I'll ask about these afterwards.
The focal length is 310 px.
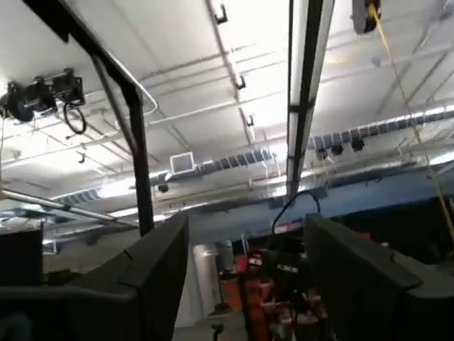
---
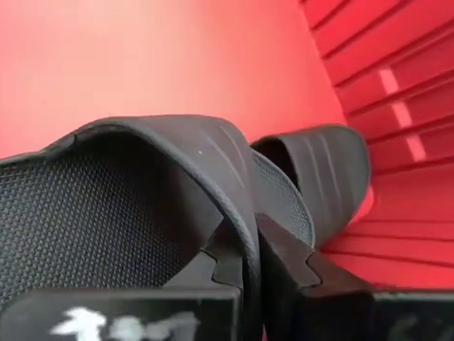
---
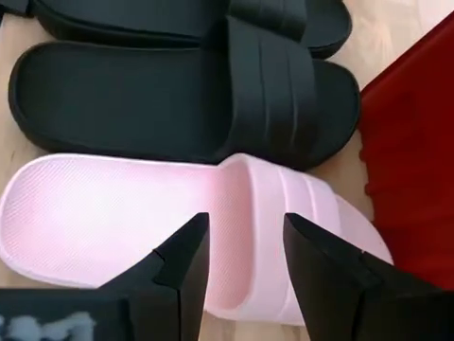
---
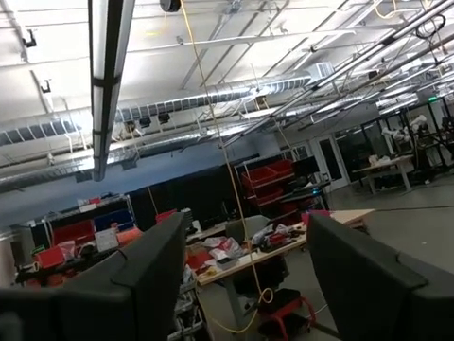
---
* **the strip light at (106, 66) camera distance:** 1.83 metres
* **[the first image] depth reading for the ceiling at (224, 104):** 3.55 metres
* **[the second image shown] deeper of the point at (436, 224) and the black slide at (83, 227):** The point at (436, 224)
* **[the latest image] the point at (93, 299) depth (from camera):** 0.04 metres
